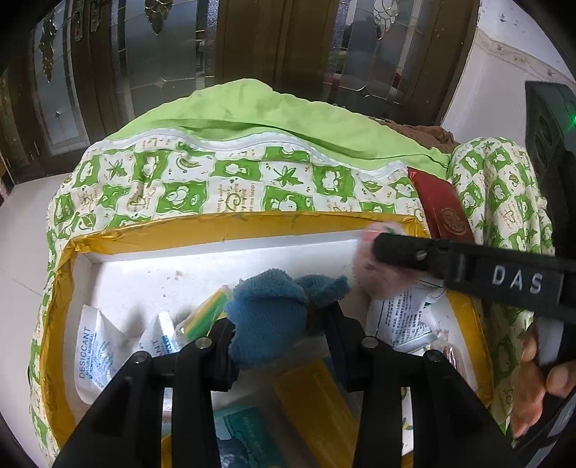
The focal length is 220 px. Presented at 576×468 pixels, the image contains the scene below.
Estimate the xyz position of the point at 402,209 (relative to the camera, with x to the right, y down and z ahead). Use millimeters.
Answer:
(121, -35, 208)

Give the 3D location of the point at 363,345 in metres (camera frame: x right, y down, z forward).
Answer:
(0.029, 0.039, 0.074)

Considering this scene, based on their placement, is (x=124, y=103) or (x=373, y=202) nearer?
(x=373, y=202)

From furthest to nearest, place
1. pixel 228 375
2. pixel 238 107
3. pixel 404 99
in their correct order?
pixel 404 99, pixel 238 107, pixel 228 375

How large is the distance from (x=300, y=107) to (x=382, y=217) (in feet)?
0.665

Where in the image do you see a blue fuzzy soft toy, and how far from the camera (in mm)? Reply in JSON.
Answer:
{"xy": [274, 310], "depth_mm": 86}

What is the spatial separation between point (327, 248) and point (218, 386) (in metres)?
0.136

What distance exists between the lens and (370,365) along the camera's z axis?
2.59 inches

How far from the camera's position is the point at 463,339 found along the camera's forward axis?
0.124 meters

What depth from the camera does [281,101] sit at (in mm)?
262

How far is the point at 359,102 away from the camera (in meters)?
0.746

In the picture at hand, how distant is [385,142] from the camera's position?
0.269 m

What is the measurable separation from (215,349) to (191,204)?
0.139 m

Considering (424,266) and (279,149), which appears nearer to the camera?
(424,266)

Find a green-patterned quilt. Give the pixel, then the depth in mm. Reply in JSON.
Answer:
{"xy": [229, 180], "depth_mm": 182}

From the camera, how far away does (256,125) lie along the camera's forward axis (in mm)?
204

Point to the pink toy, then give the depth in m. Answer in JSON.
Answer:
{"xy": [373, 273], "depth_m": 0.138}

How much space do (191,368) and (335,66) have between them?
936 mm

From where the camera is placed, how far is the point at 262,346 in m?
0.078

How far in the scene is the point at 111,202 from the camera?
165 mm
